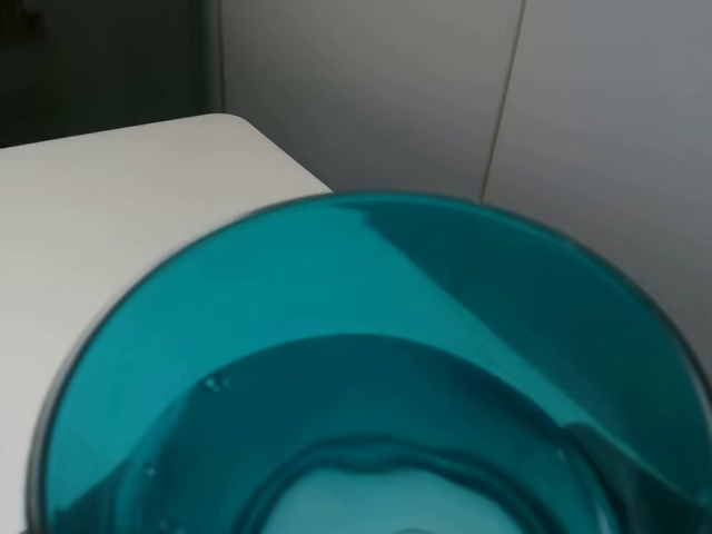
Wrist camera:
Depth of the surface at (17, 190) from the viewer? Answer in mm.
504 mm

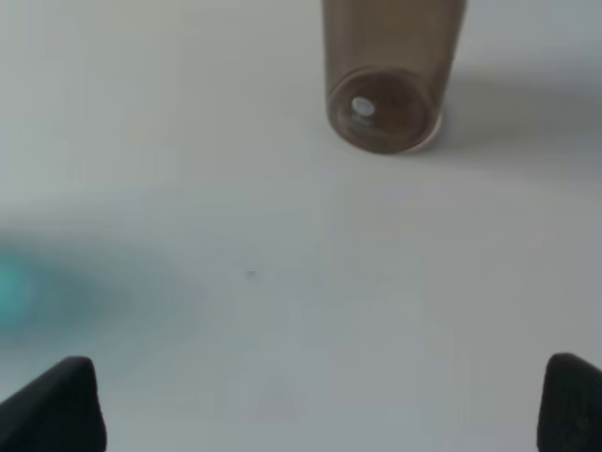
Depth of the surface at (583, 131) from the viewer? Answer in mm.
335 mm

